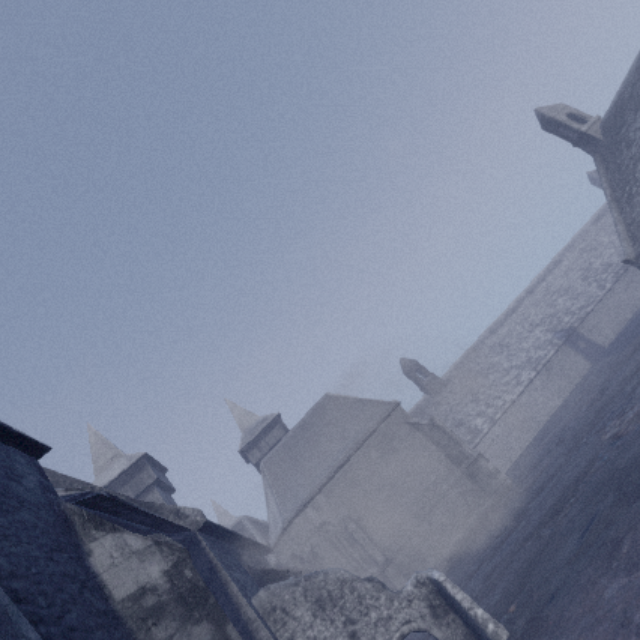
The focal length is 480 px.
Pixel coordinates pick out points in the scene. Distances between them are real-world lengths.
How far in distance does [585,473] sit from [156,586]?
1455cm

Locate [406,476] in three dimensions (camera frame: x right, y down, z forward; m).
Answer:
(4.96, 9.13, 30.11)

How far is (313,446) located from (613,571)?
2486 cm

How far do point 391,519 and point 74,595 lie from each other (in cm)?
2617

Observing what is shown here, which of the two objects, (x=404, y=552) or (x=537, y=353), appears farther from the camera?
(x=537, y=353)

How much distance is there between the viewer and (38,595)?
16.1 ft

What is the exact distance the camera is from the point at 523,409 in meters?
42.6

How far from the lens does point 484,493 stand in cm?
2909

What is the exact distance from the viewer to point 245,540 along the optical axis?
19.9 meters

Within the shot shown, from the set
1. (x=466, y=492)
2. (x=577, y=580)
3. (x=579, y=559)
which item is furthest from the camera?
(x=466, y=492)

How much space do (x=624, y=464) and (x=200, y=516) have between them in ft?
38.1

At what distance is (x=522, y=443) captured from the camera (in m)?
41.3

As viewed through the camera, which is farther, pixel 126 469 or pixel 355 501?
pixel 355 501

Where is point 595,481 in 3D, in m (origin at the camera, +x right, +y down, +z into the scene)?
(7.75, 4.48, 14.85)

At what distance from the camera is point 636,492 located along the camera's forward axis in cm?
1131

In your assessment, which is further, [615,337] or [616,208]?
[615,337]

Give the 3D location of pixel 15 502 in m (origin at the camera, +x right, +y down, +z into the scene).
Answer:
(-3.74, 2.21, 5.86)

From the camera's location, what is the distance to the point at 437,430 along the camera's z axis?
30.0 meters

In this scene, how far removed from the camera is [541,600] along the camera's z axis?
1151cm

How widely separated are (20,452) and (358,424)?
86.7ft

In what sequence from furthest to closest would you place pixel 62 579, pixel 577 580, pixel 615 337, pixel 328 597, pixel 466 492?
pixel 615 337, pixel 466 492, pixel 328 597, pixel 577 580, pixel 62 579

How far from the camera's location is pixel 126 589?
21.4 ft

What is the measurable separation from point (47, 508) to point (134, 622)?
1.87m
